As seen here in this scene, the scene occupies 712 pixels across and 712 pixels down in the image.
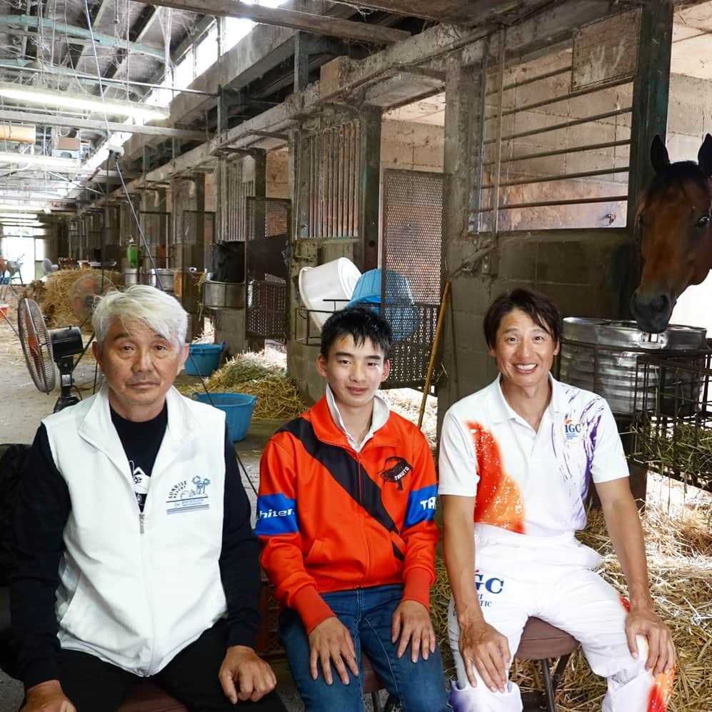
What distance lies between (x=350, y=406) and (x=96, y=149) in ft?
54.6

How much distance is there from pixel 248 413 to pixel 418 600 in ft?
12.0

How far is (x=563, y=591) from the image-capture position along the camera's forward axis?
1667 mm

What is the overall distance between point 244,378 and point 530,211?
3.24 meters

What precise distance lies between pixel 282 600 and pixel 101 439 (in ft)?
1.82

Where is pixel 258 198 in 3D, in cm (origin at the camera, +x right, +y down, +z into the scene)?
(-92, -148, 641)

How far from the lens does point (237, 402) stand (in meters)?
5.17

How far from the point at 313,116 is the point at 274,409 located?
8.85ft

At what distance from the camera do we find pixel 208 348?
7.98 m

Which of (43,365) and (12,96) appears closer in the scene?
(43,365)

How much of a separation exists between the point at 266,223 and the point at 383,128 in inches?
63.5

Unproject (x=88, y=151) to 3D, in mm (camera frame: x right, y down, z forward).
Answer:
(-6617, -5078, 16906)

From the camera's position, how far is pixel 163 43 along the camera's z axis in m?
10.1

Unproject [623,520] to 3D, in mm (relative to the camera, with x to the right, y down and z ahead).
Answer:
(674, 416, 1722)

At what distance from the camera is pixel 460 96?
14.2 feet

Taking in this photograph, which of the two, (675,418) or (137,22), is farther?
(137,22)

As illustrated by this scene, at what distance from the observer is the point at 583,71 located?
3.43 metres

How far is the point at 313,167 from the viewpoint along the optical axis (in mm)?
6379

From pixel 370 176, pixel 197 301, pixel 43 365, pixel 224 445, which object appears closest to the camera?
pixel 224 445

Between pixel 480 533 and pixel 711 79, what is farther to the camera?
pixel 711 79

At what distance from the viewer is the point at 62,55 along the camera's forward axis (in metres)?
10.7

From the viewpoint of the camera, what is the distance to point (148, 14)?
9164 mm

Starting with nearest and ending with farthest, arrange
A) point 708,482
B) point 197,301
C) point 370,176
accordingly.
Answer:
point 708,482 → point 370,176 → point 197,301
